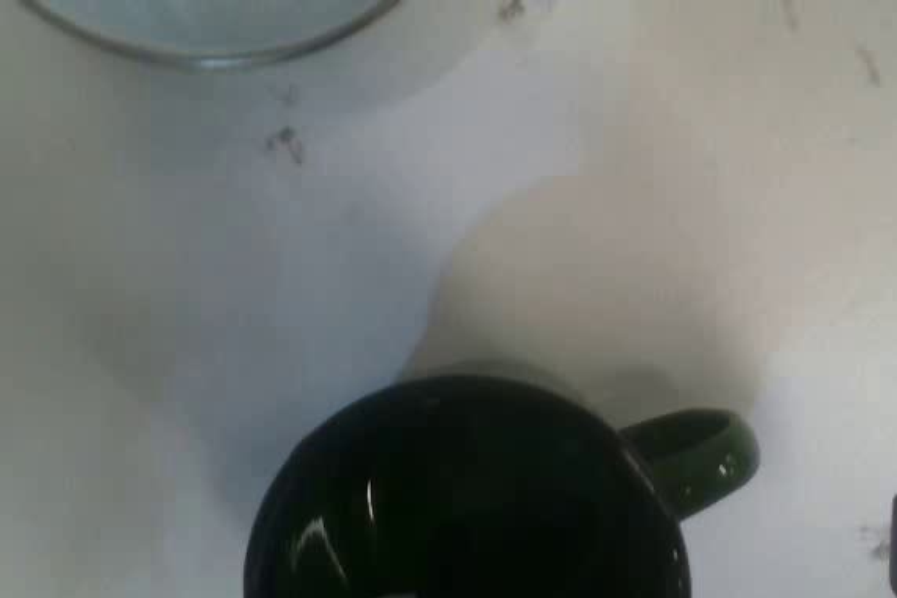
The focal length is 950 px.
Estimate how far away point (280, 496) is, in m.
0.198
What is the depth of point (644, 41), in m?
0.248
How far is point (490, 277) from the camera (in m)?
0.258
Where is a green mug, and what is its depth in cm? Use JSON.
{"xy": [479, 495], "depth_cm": 22.9}
